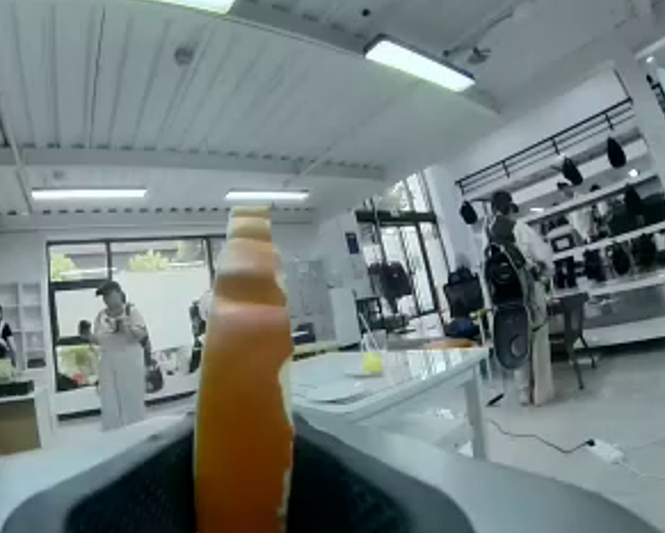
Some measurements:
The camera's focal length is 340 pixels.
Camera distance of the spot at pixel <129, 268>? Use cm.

438.9 centimeters

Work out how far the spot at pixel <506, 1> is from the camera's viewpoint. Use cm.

228.7 centimeters

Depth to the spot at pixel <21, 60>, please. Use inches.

57.9 inches

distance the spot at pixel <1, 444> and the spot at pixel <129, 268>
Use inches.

134.7 inches

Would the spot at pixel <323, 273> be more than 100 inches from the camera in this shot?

Yes

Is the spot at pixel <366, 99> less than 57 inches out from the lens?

No

